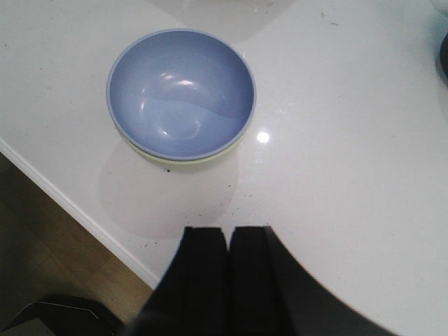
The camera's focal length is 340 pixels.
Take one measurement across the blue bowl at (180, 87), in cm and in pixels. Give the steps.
Real span ≈ 13.4 cm
Edge pixels: (107, 95), (255, 95)
Span in the image = 255 - 107 = 148 px
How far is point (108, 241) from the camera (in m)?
0.323
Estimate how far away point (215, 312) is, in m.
0.077
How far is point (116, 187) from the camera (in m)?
0.346
